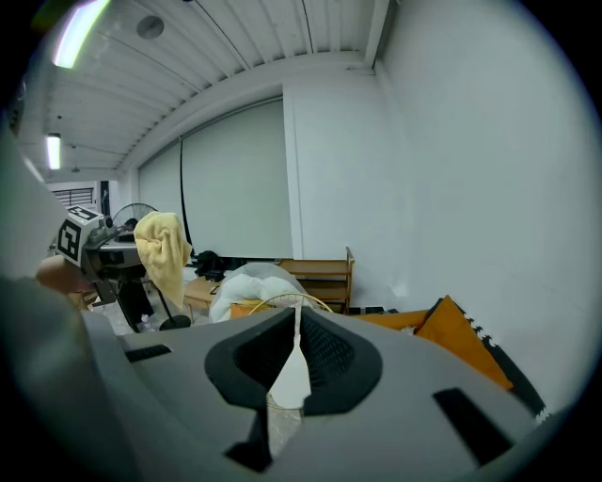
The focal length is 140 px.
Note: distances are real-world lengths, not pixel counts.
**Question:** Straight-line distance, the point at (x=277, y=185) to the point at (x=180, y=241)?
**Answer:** About 1.5 meters

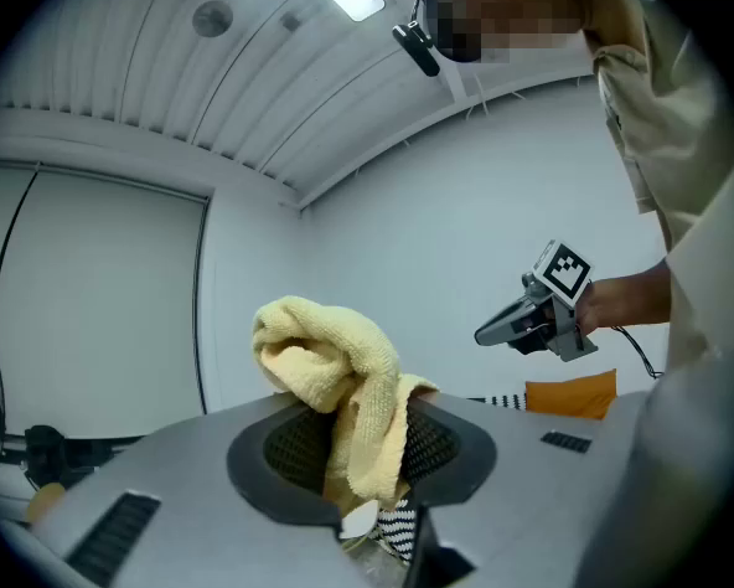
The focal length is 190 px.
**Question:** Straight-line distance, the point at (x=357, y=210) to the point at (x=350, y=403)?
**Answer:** About 1.8 meters

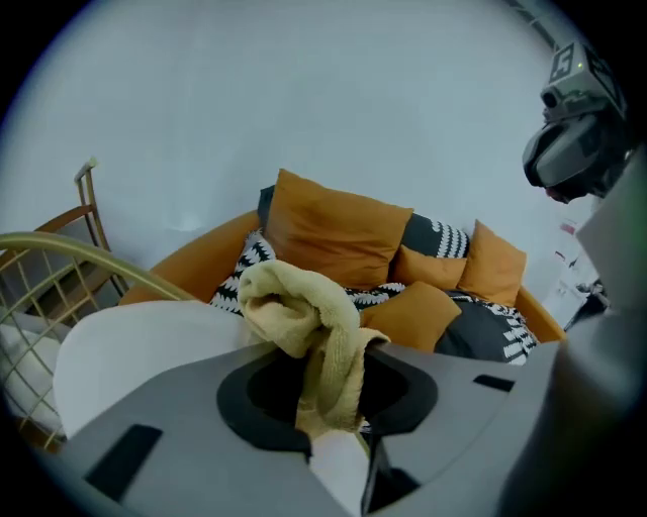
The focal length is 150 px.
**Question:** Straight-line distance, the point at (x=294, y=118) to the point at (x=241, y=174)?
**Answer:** About 0.4 meters

